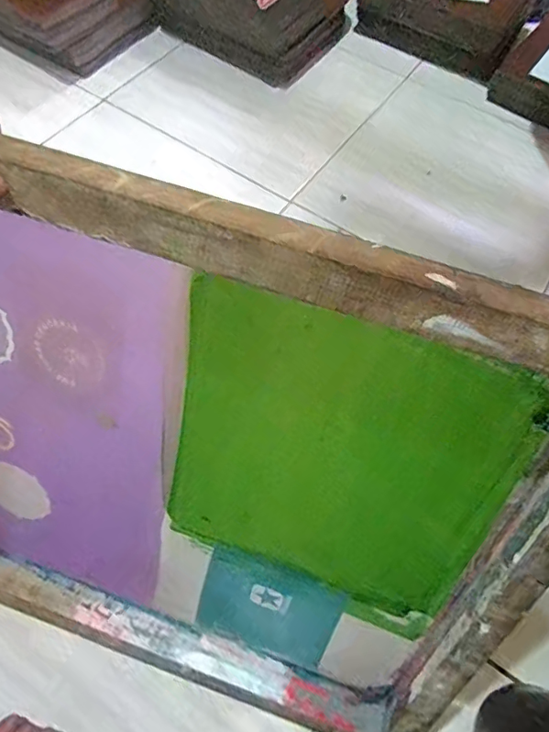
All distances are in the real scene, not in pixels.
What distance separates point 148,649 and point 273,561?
0.557 ft

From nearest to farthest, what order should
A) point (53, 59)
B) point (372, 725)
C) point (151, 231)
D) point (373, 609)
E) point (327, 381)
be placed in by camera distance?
point (151, 231), point (327, 381), point (373, 609), point (372, 725), point (53, 59)

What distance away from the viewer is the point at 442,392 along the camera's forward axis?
0.973ft

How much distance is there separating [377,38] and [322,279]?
95.1 centimetres

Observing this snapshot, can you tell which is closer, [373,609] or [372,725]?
[373,609]

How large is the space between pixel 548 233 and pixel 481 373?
613mm

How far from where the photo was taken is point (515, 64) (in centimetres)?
88.7

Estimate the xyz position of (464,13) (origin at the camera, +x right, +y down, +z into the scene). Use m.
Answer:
(0.340, -0.631, 0.869)

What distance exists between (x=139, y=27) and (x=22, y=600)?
935 mm

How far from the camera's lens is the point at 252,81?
2.957 feet

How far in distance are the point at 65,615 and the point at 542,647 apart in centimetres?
48.1

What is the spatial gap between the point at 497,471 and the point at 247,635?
31.5 centimetres

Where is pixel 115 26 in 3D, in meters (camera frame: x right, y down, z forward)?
(-0.284, -0.610, 0.896)

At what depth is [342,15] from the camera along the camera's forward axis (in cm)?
96.3

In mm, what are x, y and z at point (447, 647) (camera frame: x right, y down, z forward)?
(125, 200, 371)

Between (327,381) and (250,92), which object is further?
(250,92)

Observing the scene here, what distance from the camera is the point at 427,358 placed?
0.28 m

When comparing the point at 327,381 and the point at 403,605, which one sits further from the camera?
the point at 403,605

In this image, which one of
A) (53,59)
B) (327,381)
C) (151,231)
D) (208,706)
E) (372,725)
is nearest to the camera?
(151,231)

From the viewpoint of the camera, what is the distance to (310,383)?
1.047 ft

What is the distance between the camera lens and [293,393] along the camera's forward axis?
327 mm

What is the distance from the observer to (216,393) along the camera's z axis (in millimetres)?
346

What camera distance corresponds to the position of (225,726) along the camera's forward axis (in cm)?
51.8
